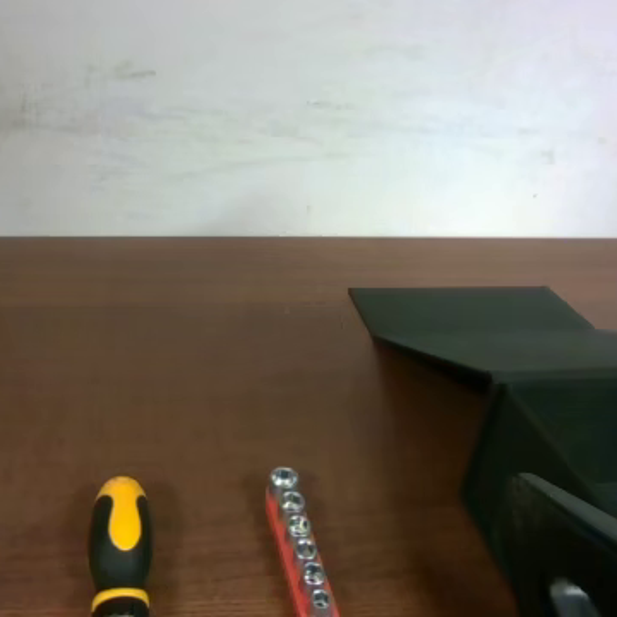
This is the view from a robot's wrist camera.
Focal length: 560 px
How much reach is still needed along the approach axis to get level with the screwdriver? Tell me briefly. -> About 11.7cm.
Is the tool tip left of the screwdriver? Yes or no? -> No
